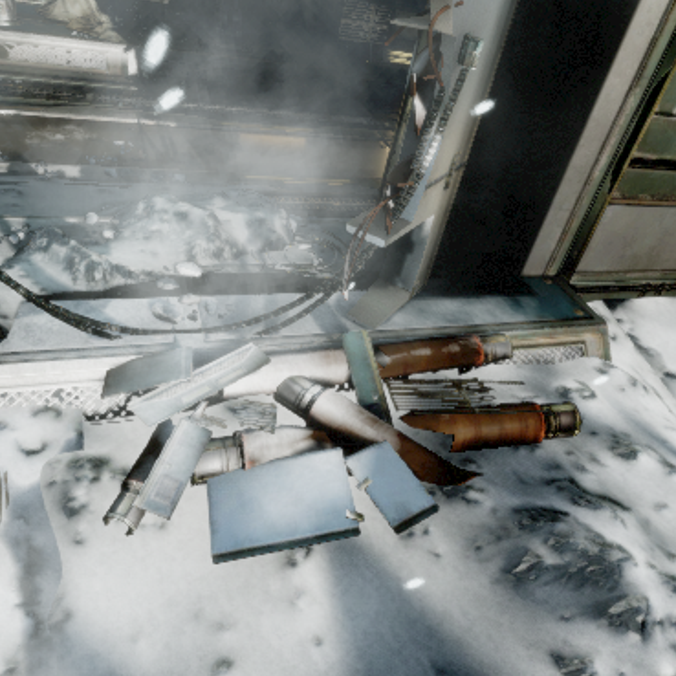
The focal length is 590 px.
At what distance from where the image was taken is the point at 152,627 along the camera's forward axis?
2878 millimetres

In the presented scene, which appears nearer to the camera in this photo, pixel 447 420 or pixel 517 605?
pixel 517 605

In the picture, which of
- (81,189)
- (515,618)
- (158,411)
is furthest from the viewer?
(81,189)

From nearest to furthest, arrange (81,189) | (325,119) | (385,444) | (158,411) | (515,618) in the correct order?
(515,618) < (158,411) < (385,444) < (81,189) < (325,119)

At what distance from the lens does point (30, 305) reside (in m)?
3.97

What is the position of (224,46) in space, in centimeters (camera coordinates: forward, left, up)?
(1005, 191, 490)

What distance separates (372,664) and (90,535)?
5.26 ft

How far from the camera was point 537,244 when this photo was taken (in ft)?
17.5

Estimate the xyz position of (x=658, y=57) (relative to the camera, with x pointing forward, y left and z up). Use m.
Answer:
(4.49, -2.46, 2.15)

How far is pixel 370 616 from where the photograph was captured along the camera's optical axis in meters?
3.08

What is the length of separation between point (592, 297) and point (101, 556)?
495 cm

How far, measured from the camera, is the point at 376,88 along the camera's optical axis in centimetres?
1051

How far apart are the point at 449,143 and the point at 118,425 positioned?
2810mm

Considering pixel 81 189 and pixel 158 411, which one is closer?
pixel 158 411

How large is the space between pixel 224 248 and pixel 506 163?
236 centimetres

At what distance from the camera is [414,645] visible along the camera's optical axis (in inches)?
117

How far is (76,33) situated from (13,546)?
8.52 m

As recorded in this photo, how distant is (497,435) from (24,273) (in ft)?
11.2

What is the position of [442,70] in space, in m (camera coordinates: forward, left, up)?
(3.38, -0.60, 1.53)

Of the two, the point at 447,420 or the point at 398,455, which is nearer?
the point at 398,455

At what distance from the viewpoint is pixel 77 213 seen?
5.67 metres

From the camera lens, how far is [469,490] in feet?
11.7

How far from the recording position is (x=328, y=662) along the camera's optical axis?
2.86m
